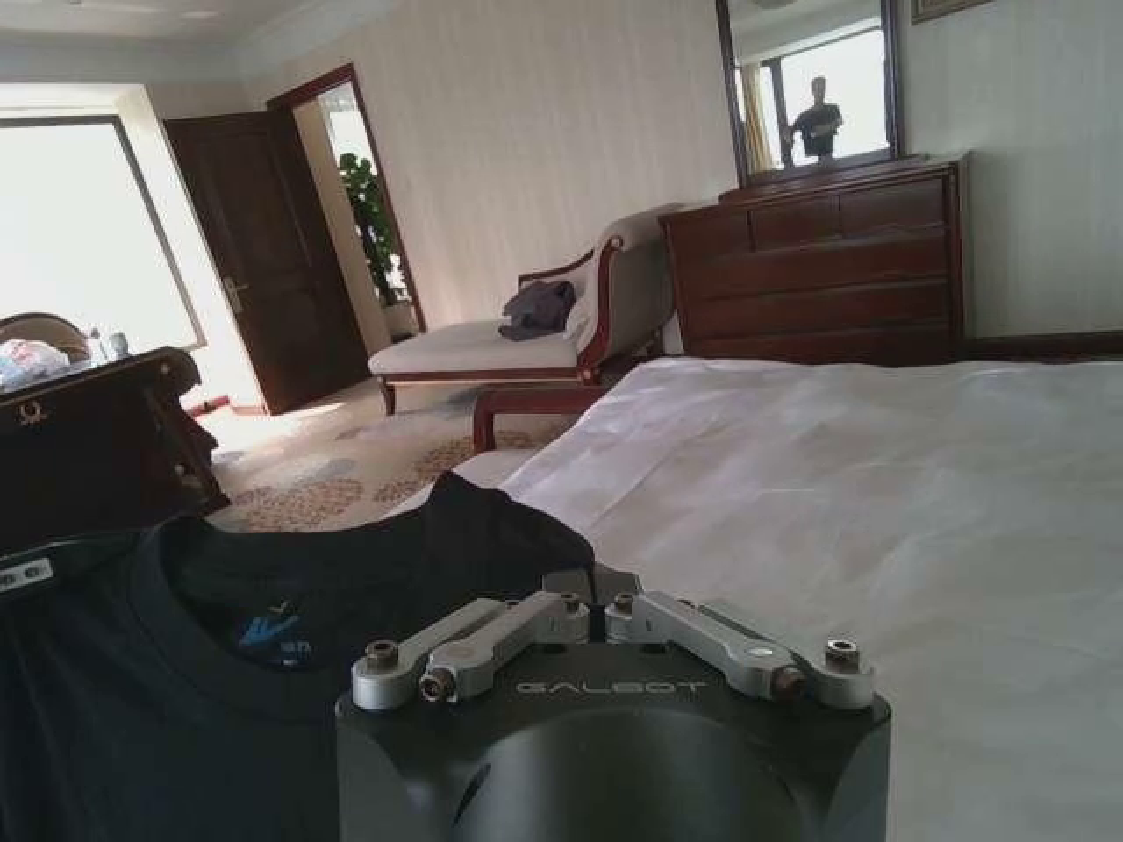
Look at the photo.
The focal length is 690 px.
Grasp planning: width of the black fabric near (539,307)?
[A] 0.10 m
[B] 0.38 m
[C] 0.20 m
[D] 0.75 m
[B] 0.38 m
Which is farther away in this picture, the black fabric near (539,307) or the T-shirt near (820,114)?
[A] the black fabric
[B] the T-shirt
[A] the black fabric
